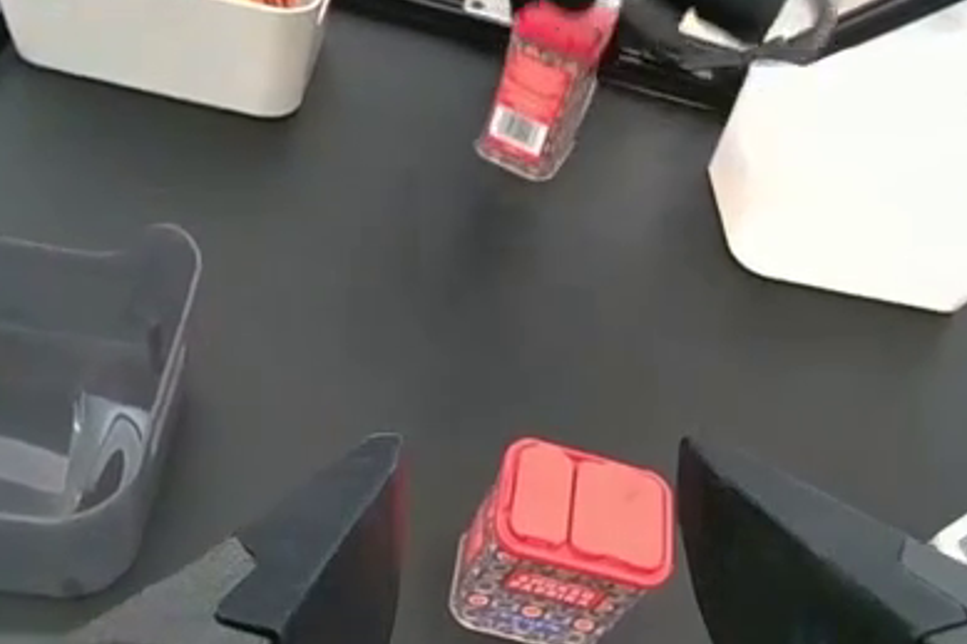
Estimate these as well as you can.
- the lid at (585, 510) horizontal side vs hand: right
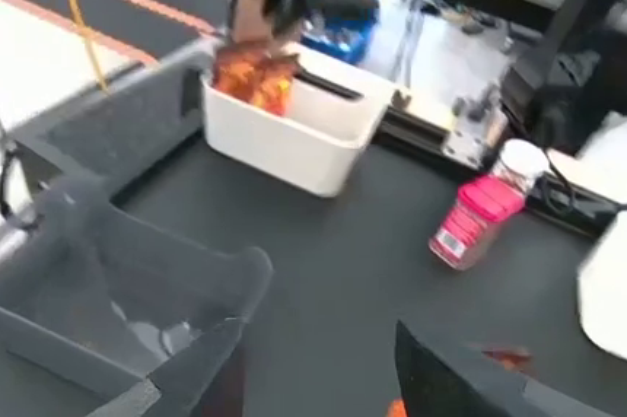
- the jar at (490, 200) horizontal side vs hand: right
